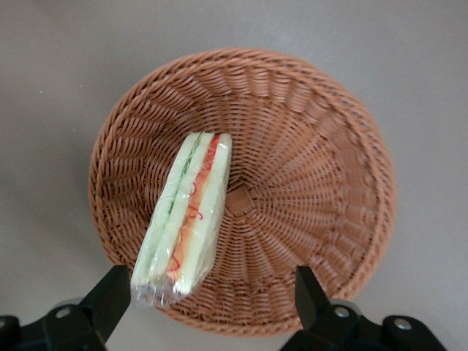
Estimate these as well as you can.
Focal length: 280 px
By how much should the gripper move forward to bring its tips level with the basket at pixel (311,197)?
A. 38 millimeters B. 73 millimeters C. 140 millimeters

C. 140 millimeters

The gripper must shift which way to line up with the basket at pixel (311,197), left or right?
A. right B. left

A. right

